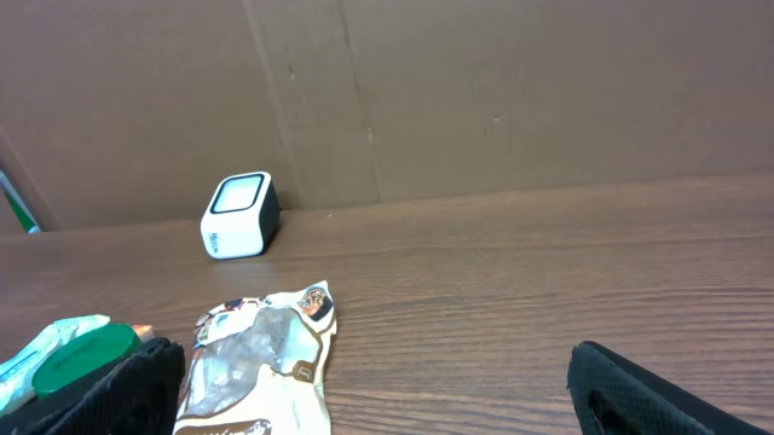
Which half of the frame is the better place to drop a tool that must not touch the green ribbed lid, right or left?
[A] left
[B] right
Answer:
B
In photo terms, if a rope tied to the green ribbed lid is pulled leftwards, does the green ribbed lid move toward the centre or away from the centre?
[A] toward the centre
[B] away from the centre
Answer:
B
